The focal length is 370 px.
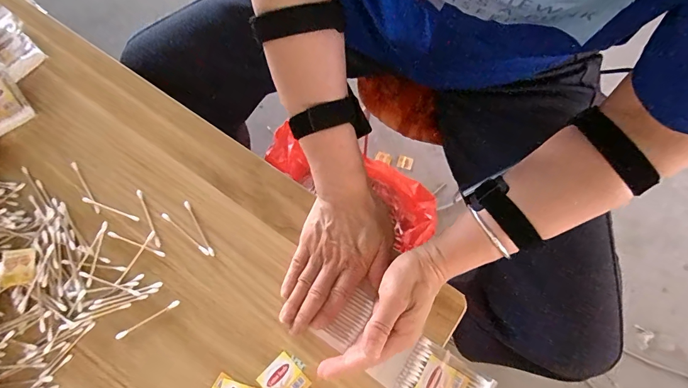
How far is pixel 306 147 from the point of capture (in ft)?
1.25

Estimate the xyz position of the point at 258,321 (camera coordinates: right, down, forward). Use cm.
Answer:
(-9.4, 14.0, 40.9)

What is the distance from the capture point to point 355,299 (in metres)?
0.41

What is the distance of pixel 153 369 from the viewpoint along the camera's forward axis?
1.323 feet

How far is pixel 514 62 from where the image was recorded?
1.435 feet

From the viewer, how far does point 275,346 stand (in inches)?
15.93

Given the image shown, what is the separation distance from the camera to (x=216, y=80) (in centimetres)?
59.5

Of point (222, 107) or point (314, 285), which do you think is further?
point (222, 107)

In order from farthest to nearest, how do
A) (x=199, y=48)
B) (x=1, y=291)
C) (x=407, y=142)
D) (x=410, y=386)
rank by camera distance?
1. (x=407, y=142)
2. (x=199, y=48)
3. (x=1, y=291)
4. (x=410, y=386)

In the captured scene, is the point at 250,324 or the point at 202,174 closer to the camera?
the point at 250,324

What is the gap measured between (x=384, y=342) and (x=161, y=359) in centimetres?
25.2

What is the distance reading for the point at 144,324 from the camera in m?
0.42

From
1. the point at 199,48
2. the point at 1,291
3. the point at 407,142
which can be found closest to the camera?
the point at 1,291

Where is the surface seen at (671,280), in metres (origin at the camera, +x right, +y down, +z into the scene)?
(0.965, 0.255, 1.099)

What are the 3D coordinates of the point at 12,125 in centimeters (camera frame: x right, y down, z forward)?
(-43.7, -9.1, 49.2)

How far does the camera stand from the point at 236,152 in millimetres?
467

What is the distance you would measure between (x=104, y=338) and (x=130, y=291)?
56 mm

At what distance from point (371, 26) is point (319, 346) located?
14.67 inches

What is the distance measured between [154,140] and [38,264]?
0.19 metres

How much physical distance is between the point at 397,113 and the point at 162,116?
328mm

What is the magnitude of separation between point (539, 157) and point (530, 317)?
0.27 m

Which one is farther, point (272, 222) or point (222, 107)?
point (222, 107)

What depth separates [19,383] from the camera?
0.40m
